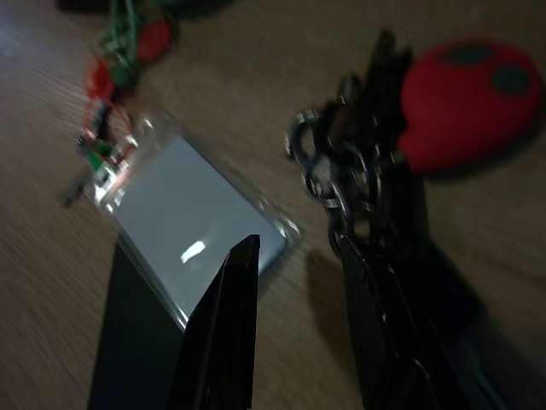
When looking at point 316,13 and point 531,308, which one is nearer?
point 531,308

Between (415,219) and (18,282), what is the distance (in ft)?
0.67

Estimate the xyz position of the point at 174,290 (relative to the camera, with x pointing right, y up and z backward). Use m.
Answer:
(-0.040, -0.034, -0.140)

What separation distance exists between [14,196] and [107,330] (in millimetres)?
111

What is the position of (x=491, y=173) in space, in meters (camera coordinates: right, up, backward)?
(0.070, 0.010, -0.108)

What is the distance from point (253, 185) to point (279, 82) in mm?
48

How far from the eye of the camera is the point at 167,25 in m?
0.18

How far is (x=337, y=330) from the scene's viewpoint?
11.6 cm

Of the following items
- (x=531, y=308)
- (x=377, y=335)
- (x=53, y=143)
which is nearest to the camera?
(x=377, y=335)

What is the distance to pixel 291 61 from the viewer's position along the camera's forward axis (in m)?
0.15

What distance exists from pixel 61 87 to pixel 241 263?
18.7 centimetres

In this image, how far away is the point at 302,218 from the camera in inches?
5.17

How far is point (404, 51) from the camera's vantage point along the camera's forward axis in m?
0.12

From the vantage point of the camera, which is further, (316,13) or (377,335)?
(316,13)

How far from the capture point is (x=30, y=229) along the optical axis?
7.48 inches

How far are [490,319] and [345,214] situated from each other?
0.171ft

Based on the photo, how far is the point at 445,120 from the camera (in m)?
0.10

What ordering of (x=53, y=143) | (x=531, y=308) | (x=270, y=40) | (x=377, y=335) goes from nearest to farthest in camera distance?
(x=377, y=335)
(x=531, y=308)
(x=270, y=40)
(x=53, y=143)

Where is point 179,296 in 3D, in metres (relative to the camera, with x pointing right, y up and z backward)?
(-0.038, -0.036, -0.138)

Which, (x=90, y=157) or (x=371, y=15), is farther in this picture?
(x=90, y=157)

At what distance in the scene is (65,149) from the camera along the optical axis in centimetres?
19.3

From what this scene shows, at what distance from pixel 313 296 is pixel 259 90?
92mm

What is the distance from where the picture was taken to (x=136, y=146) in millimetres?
174
